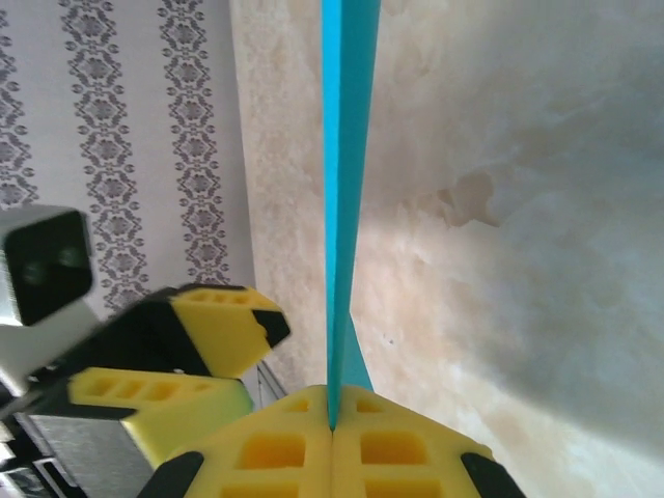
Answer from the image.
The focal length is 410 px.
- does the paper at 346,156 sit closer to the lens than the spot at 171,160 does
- yes
